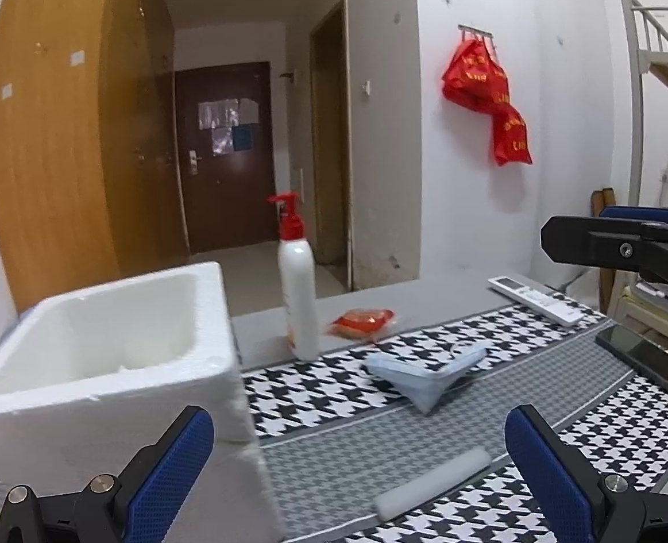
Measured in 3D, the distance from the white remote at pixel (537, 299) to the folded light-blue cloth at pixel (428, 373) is 315 mm.
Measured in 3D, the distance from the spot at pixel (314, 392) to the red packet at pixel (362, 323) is 131 mm.
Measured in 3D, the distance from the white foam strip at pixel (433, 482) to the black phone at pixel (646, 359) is 357 mm.
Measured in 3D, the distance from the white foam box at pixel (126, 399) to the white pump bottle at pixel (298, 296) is 274 mm.
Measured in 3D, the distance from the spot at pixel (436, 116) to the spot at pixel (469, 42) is 406 mm.
